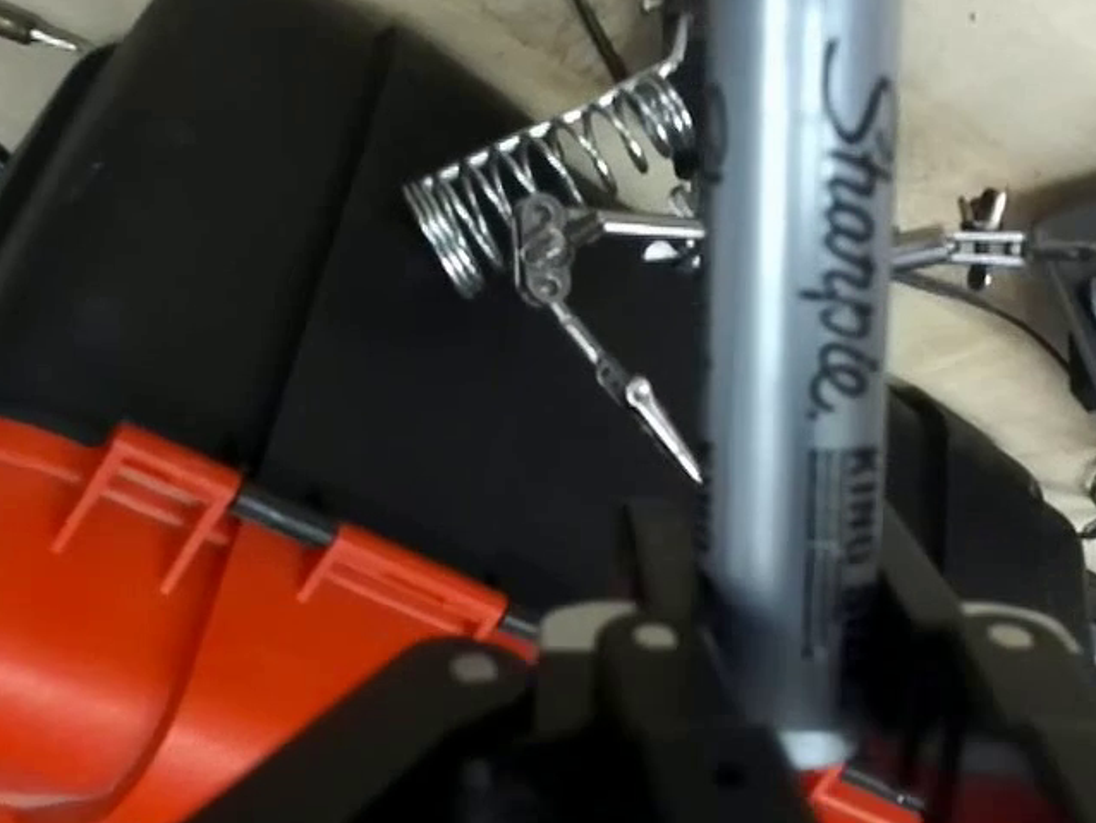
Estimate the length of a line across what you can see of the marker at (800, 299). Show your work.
Actual size: about 1.9 cm
Endpoints: (705, 296), (887, 303)
Size in pixels = sqrt((887 - 705)^2 + (303 - 296)^2) = 182 px
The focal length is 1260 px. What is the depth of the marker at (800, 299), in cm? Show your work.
Depth = focal length * actual size / size in pixels = 1260 * 1.9 / 182 = 13.2 cm
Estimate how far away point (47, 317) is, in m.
0.26
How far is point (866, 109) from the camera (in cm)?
13.0
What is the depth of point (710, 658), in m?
0.12
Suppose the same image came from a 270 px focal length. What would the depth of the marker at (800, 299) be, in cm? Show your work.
Depth = focal length * actual size / size in pixels = 270 * 1.9 / 182 = 2.8 cm
